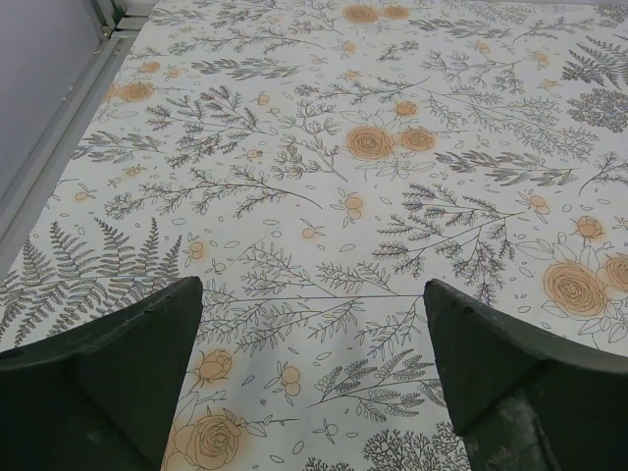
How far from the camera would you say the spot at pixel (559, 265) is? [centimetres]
25.7 cm
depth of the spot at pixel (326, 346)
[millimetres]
229 mm
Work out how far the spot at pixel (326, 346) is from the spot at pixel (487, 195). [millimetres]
169 mm
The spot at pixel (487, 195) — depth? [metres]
0.289 m
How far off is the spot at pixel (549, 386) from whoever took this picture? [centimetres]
7.0 cm
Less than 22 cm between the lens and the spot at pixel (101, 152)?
No
